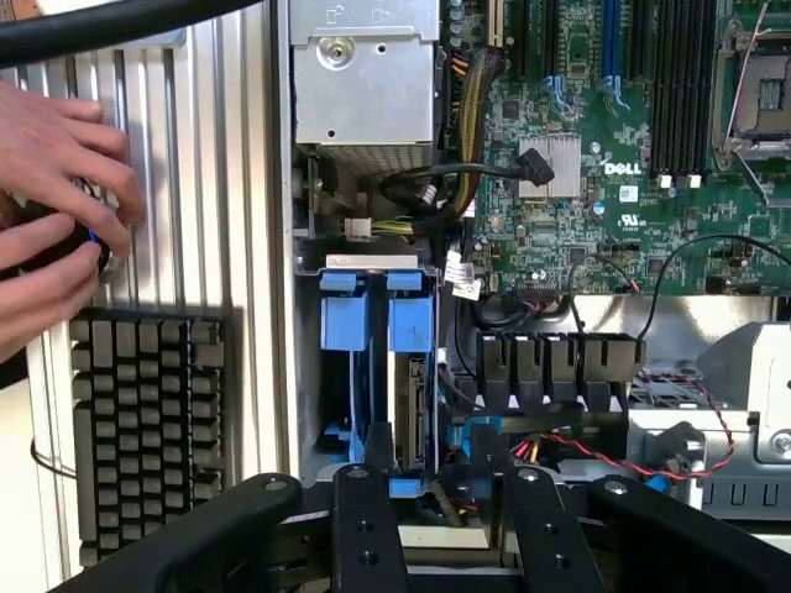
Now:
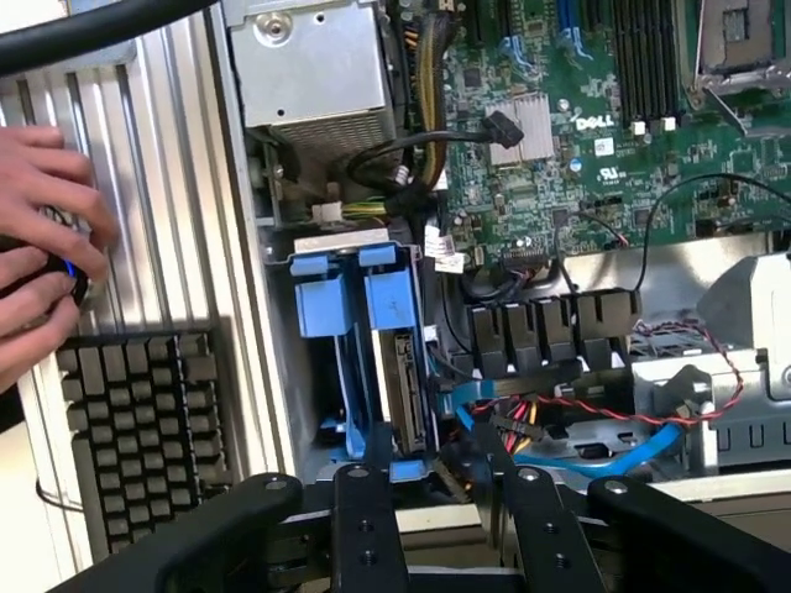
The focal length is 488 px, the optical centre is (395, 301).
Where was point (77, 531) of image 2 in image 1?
[66, 496]
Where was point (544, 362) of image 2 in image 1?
[546, 398]
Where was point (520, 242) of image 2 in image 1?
[535, 275]
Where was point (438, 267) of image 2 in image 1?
[455, 292]
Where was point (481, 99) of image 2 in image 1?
[516, 131]
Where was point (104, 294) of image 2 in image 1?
[122, 269]
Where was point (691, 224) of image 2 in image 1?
[702, 279]
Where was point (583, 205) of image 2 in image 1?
[601, 247]
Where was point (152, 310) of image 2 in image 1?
[167, 291]
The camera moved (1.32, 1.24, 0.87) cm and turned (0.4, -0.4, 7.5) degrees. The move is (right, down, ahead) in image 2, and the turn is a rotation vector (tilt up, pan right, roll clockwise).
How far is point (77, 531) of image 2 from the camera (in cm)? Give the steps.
In image 1: (66, 496)
Lens distortion: small
Without the rotation = (66, 496) rotated by (-0.4, 0.4, -7.5) degrees = (98, 540)
Disparity in x = 98 - 77 = 21 px
Pixels from centre = 98 - 395 = -297 px
Depth = (focal length · move right - pixels from centre · move ahead) / disparity = (488 · 1.32 - (-297) · 0.87) / 21 = (644.16 - (-258.39)) / 21 = 902.55 / 21 = 43.0 cm
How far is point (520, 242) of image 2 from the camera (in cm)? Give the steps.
In image 1: (535, 275)
Lens distortion: small
Without the rotation = (535, 275) rotated by (-0.4, 0.4, -7.5) degrees = (534, 260)
Disparity in y = 260 - 242 = 18 px
Pixels from centre = 260 - 301 = -41 px
Depth = (focal length · move down - pixels from centre · move ahead) / disparity = (488 · 1.24 - (-41) · 0.87) / 18 = (605.12 - (-35.67)) / 18 = 640.79 / 18 = 35.6 cm
